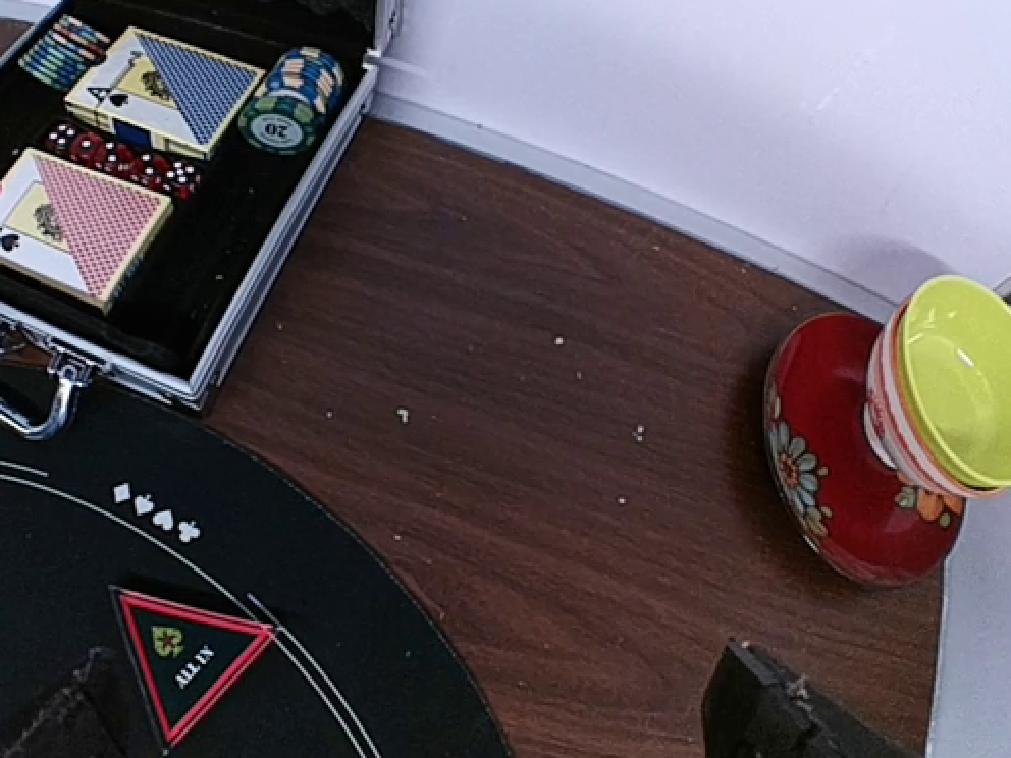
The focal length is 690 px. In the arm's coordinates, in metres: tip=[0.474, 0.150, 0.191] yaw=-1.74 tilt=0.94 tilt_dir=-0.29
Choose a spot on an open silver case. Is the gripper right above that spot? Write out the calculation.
Open silver case: at (37, 322)
Going straight down, the gripper lands at: (355, 695)
Gap right in the image ~ -0.139 m
Gap up in the image ~ 0.135 m
Image right, in the arm's axes = (cos(yaw), sin(yaw)) = (cos(-1.74), sin(-1.74)) = (-0.168, -0.986)
Image up, in the arm's axes = (-sin(yaw), cos(yaw)) = (0.986, -0.168)
Move = gap right * image right + gap up * image up = -0.139 * (-0.168, -0.986) + 0.135 * (0.986, -0.168) = (0.156, 0.114) m
New position = tip + move = (0.474, 0.150) + (0.156, 0.114) = (0.630, 0.264) m
Length of the move = sqrt(0.156**2 + 0.114**2) = 0.193 m
Lined up (within 0.02 m)? 0.193 >= 0.02, so no
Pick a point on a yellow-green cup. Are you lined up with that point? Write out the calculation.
Yellow-green cup: at (893, 441)
Going straight down, the gripper lands at: (355, 695)
Gap right in the image ~ 0.249 m
Gap up in the image ~ 0.090 m
Image right, in the arm's axes = (cos(yaw), sin(yaw)) = (cos(-1.74), sin(-1.74)) = (-0.168, -0.986)
Image up, in the arm's axes = (-sin(yaw), cos(yaw)) = (0.986, -0.168)
Move = gap right * image right + gap up * image up = 0.249 * (-0.168, -0.986) + 0.090 * (0.986, -0.168) = (0.047, -0.261) m
New position = tip + move = (0.474, 0.150) + (0.047, -0.261) = (0.521, -0.111) m
Length of the move = sqrt(0.047**2 + (-0.261)**2) = 0.265 m
Lined up (within 0.02 m)? 0.265 >= 0.02, so no
